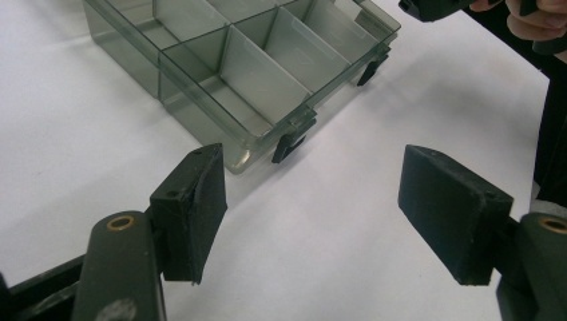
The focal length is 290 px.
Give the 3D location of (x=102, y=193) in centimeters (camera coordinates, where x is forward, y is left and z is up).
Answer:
(13.6, 8.5, -1.5)

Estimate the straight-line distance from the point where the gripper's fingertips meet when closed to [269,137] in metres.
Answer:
0.037

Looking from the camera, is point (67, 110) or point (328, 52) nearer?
point (67, 110)

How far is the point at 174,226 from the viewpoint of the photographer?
67 millimetres

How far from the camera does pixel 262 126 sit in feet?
0.624

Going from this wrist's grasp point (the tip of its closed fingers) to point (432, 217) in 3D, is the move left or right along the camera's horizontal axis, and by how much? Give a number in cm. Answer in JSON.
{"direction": "right", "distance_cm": 2.9}

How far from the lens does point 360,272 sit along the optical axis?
0.164m

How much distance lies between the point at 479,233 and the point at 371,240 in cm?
11.9

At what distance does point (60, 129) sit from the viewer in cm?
14.4

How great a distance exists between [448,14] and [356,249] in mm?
162

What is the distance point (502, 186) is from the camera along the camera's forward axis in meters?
0.256

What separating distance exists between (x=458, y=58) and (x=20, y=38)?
41.5 cm

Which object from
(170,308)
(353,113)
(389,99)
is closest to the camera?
(170,308)

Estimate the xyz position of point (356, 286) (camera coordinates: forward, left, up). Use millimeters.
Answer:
(159, -40, -69)

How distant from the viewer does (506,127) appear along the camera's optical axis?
12.29 inches

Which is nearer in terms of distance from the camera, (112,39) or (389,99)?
(112,39)

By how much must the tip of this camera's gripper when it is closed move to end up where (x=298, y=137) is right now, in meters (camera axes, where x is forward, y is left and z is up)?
(0.048, 0.001, 0.015)

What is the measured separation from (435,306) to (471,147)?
16.3 cm

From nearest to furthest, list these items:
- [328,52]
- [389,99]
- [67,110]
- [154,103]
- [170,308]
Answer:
[170,308], [67,110], [154,103], [328,52], [389,99]

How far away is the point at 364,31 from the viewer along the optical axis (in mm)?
219

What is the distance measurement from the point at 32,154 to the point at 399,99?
0.264m

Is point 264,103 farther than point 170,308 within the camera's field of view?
Yes

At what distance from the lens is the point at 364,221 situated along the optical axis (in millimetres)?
183

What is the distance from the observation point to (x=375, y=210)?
7.49 inches

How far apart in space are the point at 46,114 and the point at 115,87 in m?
0.037

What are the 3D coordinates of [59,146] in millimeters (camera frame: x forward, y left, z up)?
(140, 109, 7)

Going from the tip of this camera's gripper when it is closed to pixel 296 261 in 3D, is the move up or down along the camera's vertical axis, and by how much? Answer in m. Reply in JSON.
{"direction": "down", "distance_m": 0.051}
